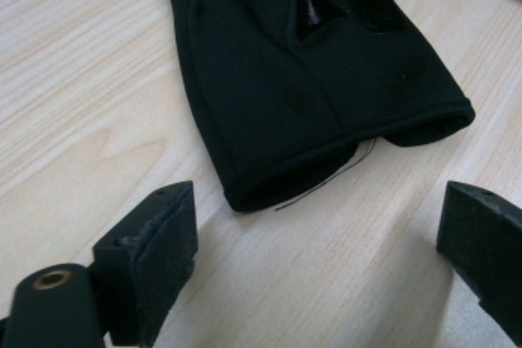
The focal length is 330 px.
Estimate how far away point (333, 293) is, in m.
0.101
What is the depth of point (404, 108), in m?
0.102
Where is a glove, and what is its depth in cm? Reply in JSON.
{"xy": [317, 75], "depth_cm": 10.7}
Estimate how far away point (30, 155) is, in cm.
12.2
